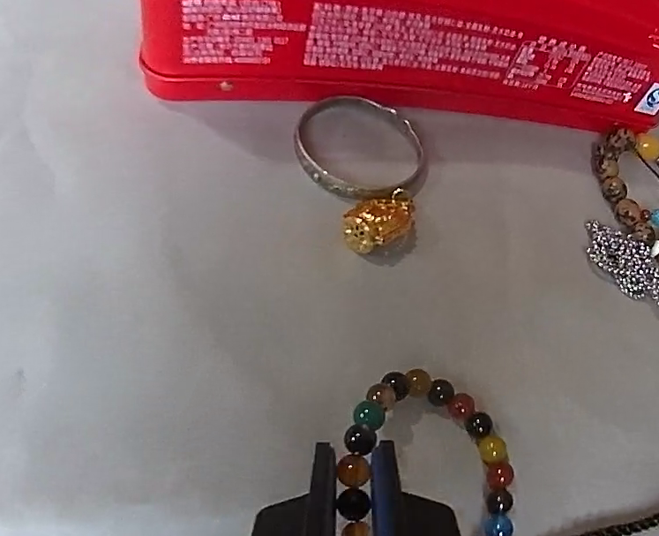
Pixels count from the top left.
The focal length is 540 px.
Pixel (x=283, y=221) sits 17.6 centimetres from the camera.
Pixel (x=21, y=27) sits 20.5 centimetres from the camera.
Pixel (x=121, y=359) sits 14.3 centimetres from the camera.
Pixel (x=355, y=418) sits 14.4 centimetres from the camera.
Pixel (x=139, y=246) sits 16.1 centimetres from the camera.
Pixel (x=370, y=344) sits 15.9 centimetres from the camera.
